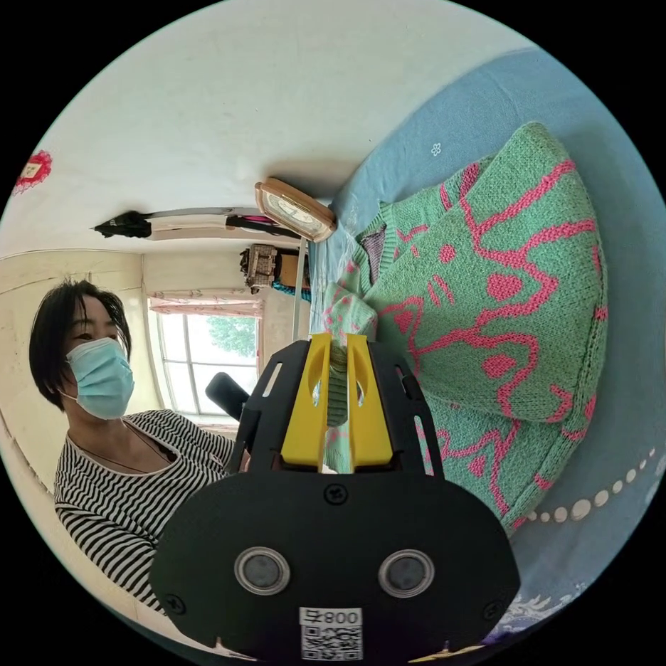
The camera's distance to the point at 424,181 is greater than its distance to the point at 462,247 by 6.4 cm.
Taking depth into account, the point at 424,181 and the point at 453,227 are 12.9 cm apart.
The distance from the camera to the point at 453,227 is 15.5 cm.
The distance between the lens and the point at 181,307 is 256.5 cm.
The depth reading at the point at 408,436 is 6.3 cm.
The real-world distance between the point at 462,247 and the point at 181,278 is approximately 334.9 cm.
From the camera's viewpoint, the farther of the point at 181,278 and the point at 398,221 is the point at 181,278.
